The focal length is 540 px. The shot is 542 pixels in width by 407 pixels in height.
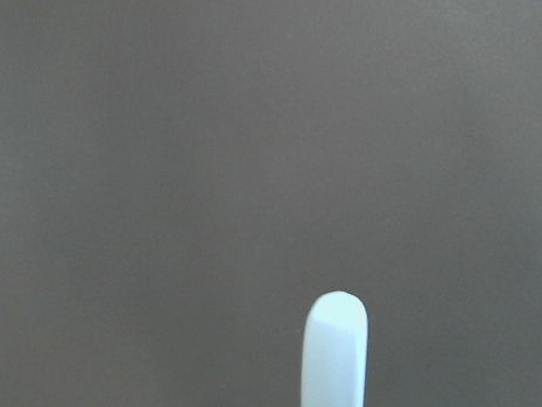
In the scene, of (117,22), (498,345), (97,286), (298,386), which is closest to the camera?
(498,345)

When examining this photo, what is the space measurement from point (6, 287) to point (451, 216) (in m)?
0.240

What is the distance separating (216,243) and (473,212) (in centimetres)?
12.4

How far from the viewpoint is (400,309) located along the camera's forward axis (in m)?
0.242

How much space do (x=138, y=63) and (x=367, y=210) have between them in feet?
0.501

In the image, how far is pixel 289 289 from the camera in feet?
0.847

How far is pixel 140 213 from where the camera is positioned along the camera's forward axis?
28.7 centimetres

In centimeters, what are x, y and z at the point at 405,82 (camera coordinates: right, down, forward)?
(6.5, -5.9, 25.9)

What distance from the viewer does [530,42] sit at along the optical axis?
245 millimetres

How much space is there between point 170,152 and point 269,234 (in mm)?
71

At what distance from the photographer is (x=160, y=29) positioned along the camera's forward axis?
0.302 meters

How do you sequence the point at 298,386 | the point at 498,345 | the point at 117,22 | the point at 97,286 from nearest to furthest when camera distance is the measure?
the point at 498,345 → the point at 298,386 → the point at 97,286 → the point at 117,22

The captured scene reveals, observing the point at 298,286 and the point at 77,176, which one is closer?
the point at 298,286

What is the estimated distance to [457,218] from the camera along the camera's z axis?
0.242 meters

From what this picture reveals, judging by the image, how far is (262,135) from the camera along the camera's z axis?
0.275 m

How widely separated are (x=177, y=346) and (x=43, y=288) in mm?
86

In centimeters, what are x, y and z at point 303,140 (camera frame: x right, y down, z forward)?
(1.6, -3.1, 26.8)

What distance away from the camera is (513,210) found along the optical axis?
9.27 inches

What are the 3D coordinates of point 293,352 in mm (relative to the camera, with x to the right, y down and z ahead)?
(10, 70, 253)

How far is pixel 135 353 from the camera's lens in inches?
10.87

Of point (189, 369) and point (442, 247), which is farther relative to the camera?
point (189, 369)

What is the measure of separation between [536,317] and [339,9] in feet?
0.569

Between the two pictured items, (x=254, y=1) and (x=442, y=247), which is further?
(x=254, y=1)
